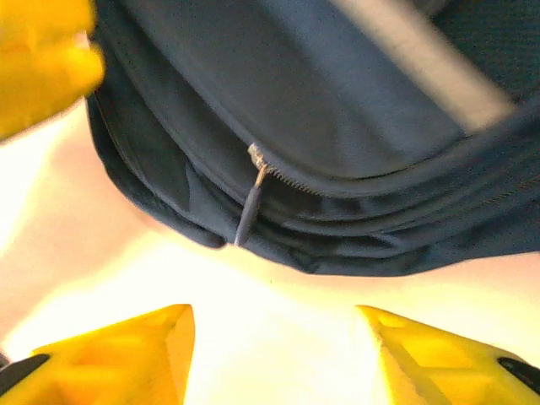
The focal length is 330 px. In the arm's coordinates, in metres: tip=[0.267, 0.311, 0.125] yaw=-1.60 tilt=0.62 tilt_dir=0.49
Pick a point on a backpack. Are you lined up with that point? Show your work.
Backpack: at (336, 137)
Spot straight below the gripper: (333, 270)
Offset right in the picture ≈ 0.015 m
Offset up in the picture ≈ 0.056 m
Picture right, in the arm's axes = (cos(yaw), sin(yaw)) = (cos(-1.60), sin(-1.60)) = (-0.029, -1.000)
Picture up, in the arm's axes = (-sin(yaw), cos(yaw)) = (1.000, -0.029)
Move = offset right × picture right + offset up × picture up = 0.015 × (-0.029, -1.000) + 0.056 × (1.000, -0.029) = (0.056, -0.017) m
New position = tip + move = (0.267, 0.311) + (0.056, -0.017) = (0.323, 0.294) m
Distance to move = √(0.056² + (-0.017)²) = 0.059 m
Lined up (within 0.02 m)? 0.059 ≥ 0.02, so no
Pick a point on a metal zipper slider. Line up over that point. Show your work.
Metal zipper slider: at (251, 204)
Spot straight below the gripper: (333, 270)
Offset right in the picture ≈ -0.021 m
Offset up in the picture ≈ 0.035 m
Picture right, in the arm's axes = (cos(yaw), sin(yaw)) = (cos(-1.60), sin(-1.60)) = (-0.029, -1.000)
Picture up, in the arm's axes = (-sin(yaw), cos(yaw)) = (1.000, -0.029)
Move = offset right × picture right + offset up × picture up = -0.021 × (-0.029, -1.000) + 0.035 × (1.000, -0.029) = (0.036, 0.020) m
New position = tip + move = (0.267, 0.311) + (0.036, 0.020) = (0.303, 0.331) m
Distance to move = √(0.036² + 0.020²) = 0.041 m
Lined up to begin with (within 0.02 m)? 0.041 ≥ 0.02, so no
